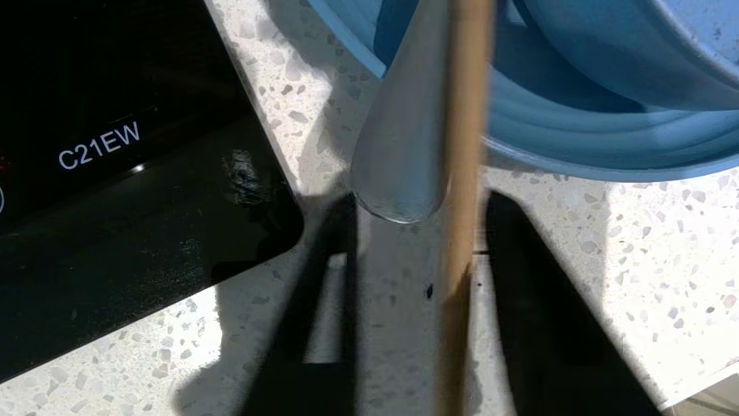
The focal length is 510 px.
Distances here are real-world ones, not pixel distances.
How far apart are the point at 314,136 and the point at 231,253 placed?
3.9 cm

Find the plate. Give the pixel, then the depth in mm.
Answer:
(654, 158), 130 mm

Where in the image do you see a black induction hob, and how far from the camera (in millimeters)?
[27, 182], 127 millimeters

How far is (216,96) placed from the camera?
13.4 centimetres

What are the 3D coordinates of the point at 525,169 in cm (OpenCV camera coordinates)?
(4.4, -1.1, 14.7)

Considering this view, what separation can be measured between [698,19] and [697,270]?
0.07 m

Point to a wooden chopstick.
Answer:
(465,104)

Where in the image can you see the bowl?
[694,18]

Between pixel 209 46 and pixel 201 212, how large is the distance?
0.141ft

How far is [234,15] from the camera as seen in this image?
0.456 ft

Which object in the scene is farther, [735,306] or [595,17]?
[735,306]

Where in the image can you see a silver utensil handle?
(404, 151)

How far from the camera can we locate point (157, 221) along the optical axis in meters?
0.13

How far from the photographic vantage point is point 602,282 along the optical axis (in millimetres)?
151

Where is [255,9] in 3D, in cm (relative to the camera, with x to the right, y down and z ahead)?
(-3.1, -5.4, 14.0)

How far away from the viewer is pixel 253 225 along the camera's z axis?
13.6 centimetres

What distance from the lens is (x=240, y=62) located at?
0.457ft

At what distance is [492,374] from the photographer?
0.15 m

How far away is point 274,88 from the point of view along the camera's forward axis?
141 millimetres

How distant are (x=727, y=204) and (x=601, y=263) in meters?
0.05
